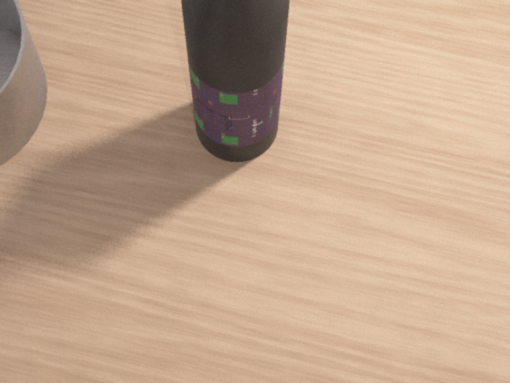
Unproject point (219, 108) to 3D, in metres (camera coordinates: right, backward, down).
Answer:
(-0.033, -0.778, -0.076)

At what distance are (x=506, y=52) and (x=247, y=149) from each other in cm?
31.8

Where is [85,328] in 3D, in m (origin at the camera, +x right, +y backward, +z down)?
(-0.165, -0.824, 0.133)

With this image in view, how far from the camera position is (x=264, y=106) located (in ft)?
2.582

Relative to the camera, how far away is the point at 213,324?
0.827m

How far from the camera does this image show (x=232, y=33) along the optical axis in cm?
66.4

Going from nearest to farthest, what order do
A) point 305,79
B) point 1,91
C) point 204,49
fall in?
point 204,49 → point 1,91 → point 305,79

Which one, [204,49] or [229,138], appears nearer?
[204,49]

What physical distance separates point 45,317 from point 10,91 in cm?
22.1

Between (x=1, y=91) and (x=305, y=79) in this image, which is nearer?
(x=1, y=91)

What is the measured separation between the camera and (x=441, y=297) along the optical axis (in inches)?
33.07

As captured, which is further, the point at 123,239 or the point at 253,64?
the point at 123,239

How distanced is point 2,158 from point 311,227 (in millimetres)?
325

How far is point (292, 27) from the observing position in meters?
0.948

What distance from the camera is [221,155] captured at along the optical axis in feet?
2.885

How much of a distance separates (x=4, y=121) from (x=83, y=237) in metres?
0.138

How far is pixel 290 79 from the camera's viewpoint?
92.5 cm

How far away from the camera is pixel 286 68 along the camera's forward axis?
930 millimetres

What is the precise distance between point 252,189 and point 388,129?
0.161 meters

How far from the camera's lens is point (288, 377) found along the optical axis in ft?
2.656

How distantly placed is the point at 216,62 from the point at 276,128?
0.632ft

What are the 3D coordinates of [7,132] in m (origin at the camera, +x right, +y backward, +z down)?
(-0.246, -0.843, -0.058)

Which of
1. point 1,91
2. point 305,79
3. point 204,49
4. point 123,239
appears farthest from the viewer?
point 305,79
